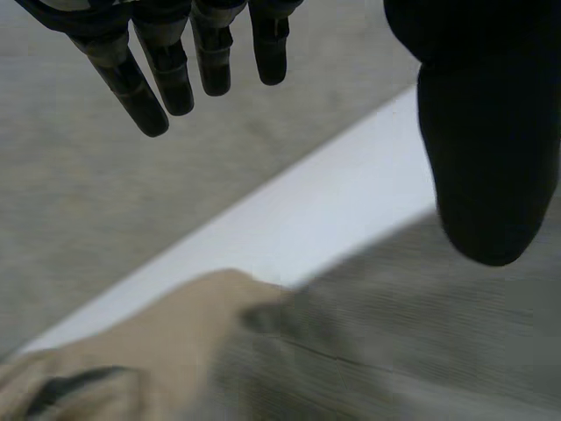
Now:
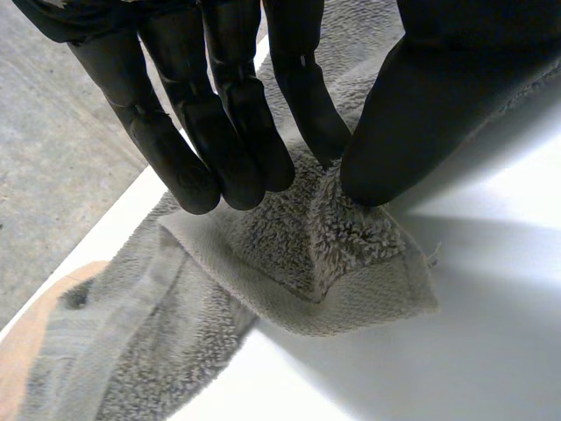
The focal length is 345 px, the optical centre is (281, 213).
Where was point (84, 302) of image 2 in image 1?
[262, 326]
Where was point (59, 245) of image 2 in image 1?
[182, 226]
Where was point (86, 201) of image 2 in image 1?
[214, 196]
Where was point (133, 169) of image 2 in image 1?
[259, 180]
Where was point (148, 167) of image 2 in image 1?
[272, 181]
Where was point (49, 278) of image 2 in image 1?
[166, 252]
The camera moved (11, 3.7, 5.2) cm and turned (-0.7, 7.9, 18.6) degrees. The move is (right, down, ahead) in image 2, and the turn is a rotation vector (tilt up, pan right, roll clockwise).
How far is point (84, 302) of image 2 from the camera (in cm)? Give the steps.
In image 1: (262, 326)
Lens distortion: small
Without the rotation = (262, 326) rotated by (0.7, -7.9, -18.6) degrees = (252, 330)
Shift in x = 252 - 84 = 168 px
Pixels from centre = 252 - 281 = -29 px
Depth = (focal length * move right - pixels from centre * move ahead) / shift = (345 * 11 - (-29) * 5.2) / 168 = (3795 - (-150.8)) / 168 = 3945.8 / 168 = 23.5 cm
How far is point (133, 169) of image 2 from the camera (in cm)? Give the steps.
In image 1: (259, 180)
Lens distortion: small
Without the rotation = (259, 180) rotated by (0.7, -7.9, -18.6) degrees = (201, 192)
Shift in x = 201 - 133 = 68 px
Pixels from centre = 201 - 281 = -80 px
Depth = (focal length * move right - pixels from centre * move ahead) / shift = (345 * 11 - (-80) * 5.2) / 68 = (3795 - (-416)) / 68 = 4211 / 68 = 61.9 cm
